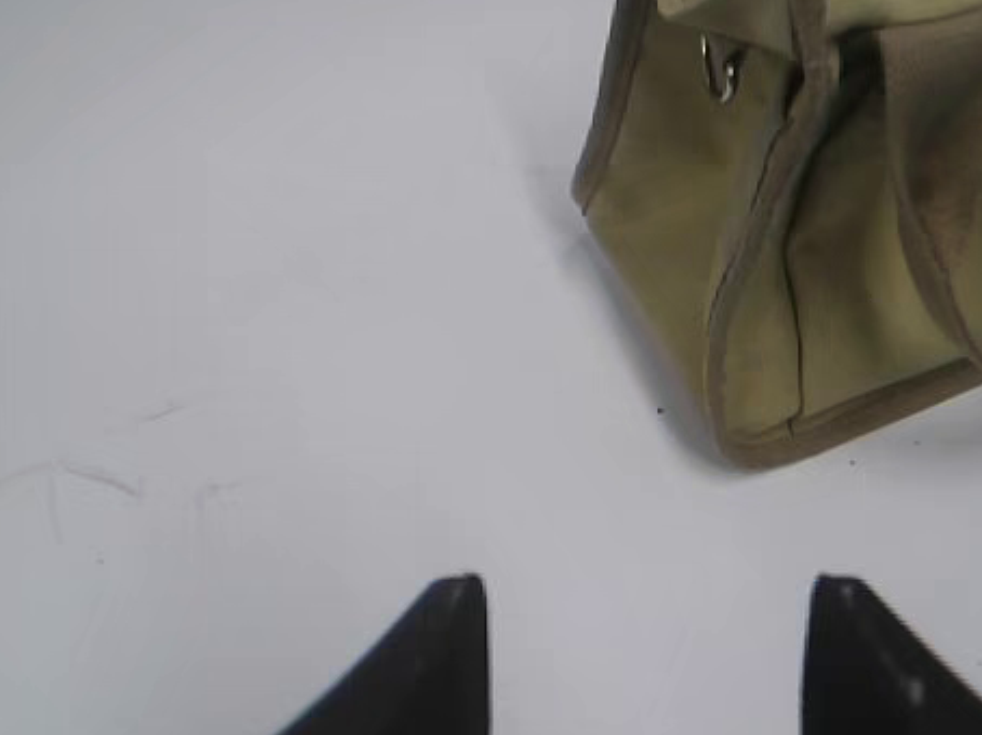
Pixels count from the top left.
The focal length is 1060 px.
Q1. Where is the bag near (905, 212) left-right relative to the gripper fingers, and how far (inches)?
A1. 3.0 right

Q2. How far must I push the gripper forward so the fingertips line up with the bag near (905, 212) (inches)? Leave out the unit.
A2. 8.0

